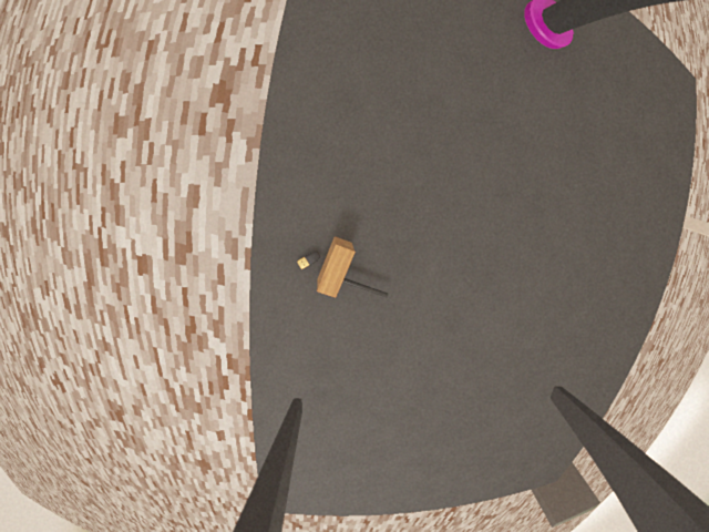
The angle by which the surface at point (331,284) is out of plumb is 90°.
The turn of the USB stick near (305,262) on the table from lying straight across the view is 28°.
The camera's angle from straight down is 19°.
